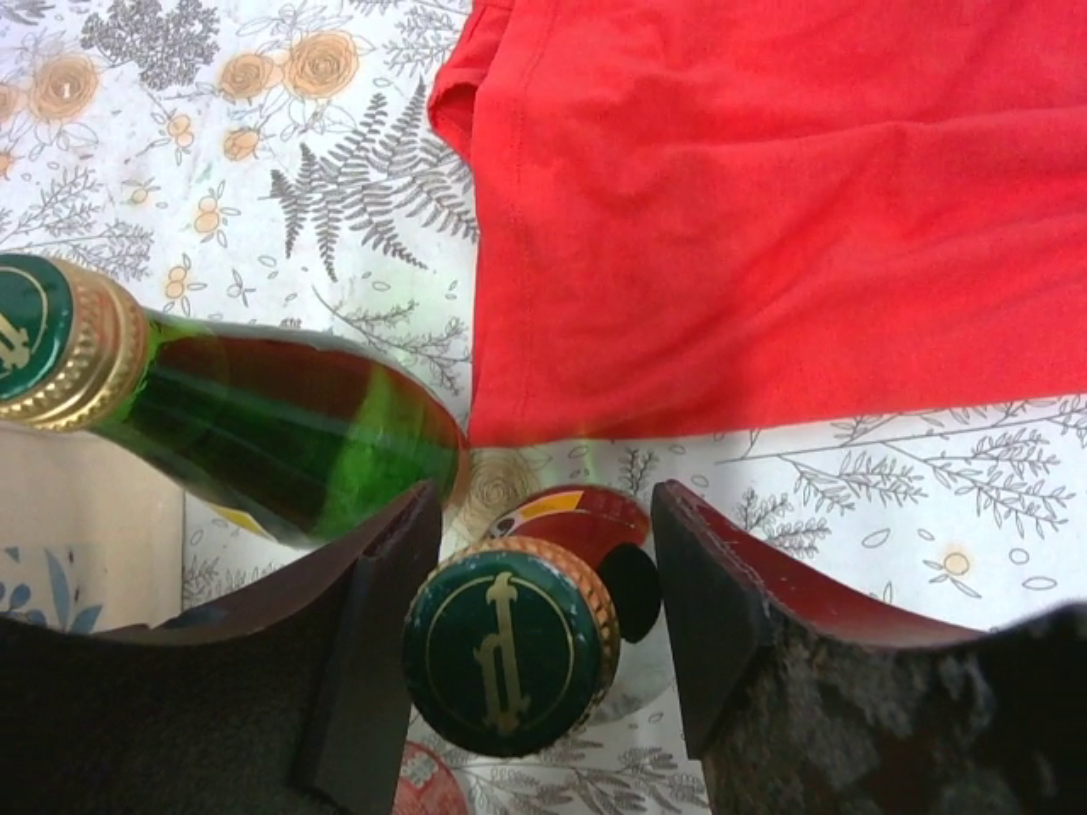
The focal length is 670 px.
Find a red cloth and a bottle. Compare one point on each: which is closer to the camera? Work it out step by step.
Red cloth: at (765, 213), depth ≈ 26.7 cm
Bottle: at (281, 425), depth ≈ 15.5 cm
Comparison: 15.5 < 26.7
Answer: bottle
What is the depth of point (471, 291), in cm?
29.7
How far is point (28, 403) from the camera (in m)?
0.102
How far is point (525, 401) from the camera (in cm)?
26.7
